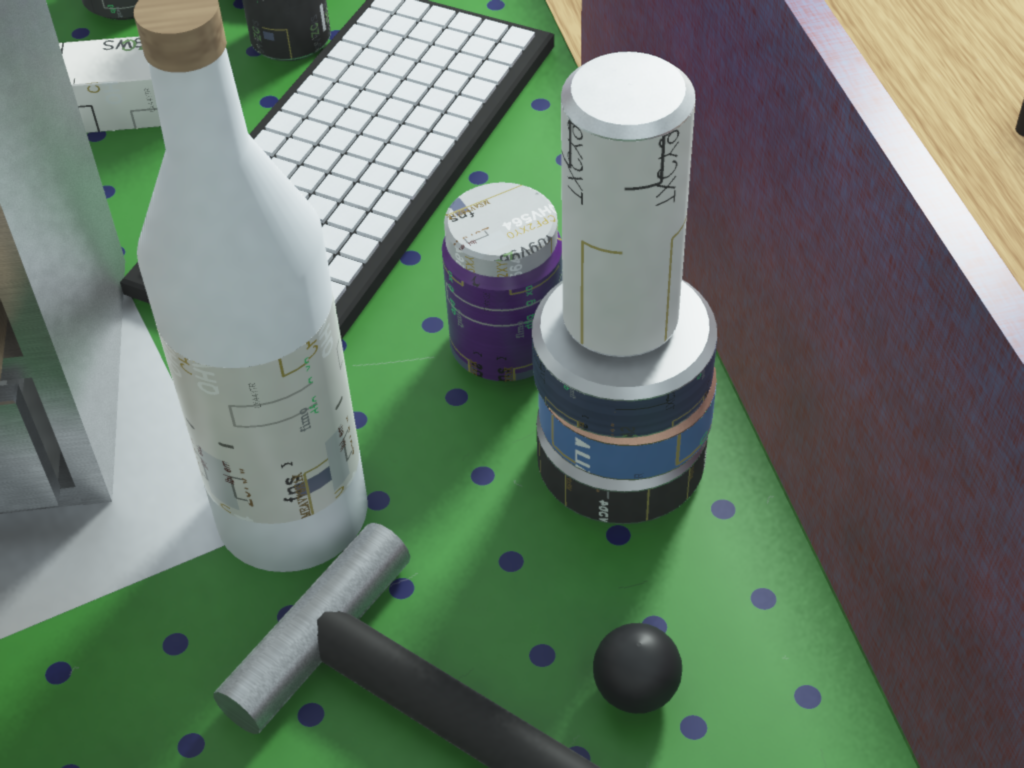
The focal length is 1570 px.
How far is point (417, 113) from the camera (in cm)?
95.8
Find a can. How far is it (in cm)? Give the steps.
Position in the image: (624, 200)
Endpoints: (562, 204), (687, 204)
Size in the image = 687 - 562 = 125 px
Actual size: about 5.2 cm
Distance from the camera = focal length * actual size / size in the image = 1570 * 5.2 / 125 = 65.3 cm
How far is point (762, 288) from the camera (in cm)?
99.1
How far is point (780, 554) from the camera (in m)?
0.760
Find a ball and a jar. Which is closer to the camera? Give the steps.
Ball: pixel (637, 668), depth: about 67.9 cm
Jar: pixel (498, 276), depth: about 77.4 cm
Depths: 67.9 < 77.4
Closer to the camera: ball
